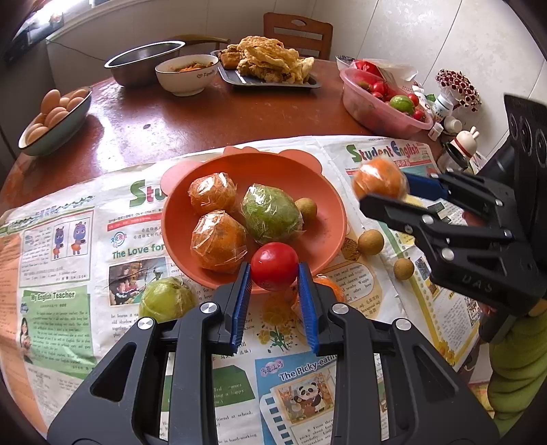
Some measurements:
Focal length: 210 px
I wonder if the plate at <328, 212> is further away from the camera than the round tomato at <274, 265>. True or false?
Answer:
true
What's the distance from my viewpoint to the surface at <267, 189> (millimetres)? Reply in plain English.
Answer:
I'd estimate 167 mm.
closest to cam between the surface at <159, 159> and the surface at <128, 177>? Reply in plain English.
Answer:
It looks like the surface at <128, 177> is nearer.
